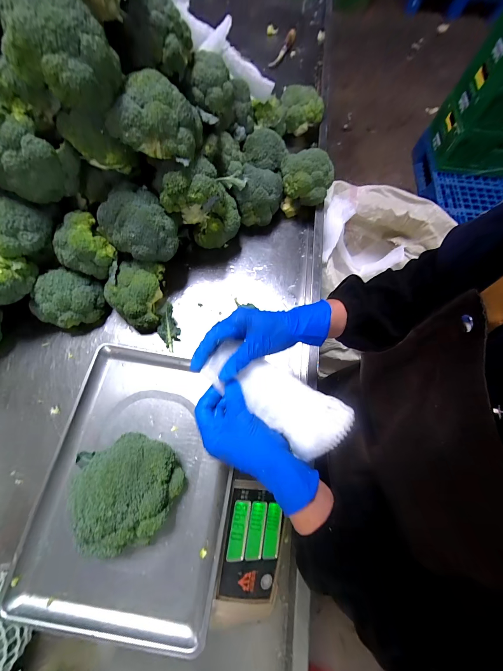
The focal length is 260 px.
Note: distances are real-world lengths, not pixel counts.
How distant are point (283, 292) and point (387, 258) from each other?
536 millimetres

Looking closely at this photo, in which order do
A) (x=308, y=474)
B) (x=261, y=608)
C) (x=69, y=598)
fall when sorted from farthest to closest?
(x=261, y=608), (x=69, y=598), (x=308, y=474)

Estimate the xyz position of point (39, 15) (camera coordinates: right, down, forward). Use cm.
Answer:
(-23.1, -35.0, 28.7)

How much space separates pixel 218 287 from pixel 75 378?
33.9 cm

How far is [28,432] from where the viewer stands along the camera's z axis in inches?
18.88

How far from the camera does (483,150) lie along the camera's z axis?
5.260 feet

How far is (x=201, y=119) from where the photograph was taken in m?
0.459

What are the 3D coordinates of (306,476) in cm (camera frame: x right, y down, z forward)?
(5.6, 14.3, 26.8)

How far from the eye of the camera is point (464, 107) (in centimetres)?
160.9

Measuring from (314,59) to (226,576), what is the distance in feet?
5.512

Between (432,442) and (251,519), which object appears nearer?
(432,442)

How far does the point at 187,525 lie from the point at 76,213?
0.526 m

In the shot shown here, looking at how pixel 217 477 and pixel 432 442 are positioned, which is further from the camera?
pixel 217 477

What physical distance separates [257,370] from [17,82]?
0.489 m

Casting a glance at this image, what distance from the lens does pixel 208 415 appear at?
1.004 feet

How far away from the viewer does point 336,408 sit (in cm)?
28.9

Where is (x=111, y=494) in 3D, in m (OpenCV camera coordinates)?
(-0.145, 0.165, 0.272)

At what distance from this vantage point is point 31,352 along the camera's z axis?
52.5cm

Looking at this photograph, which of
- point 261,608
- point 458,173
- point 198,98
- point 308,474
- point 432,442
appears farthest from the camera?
point 458,173

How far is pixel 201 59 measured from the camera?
48.3 cm

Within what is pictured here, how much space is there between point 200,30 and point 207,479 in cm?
84.1

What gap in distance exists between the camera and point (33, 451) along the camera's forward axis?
0.469 meters

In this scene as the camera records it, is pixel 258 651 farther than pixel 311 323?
Yes
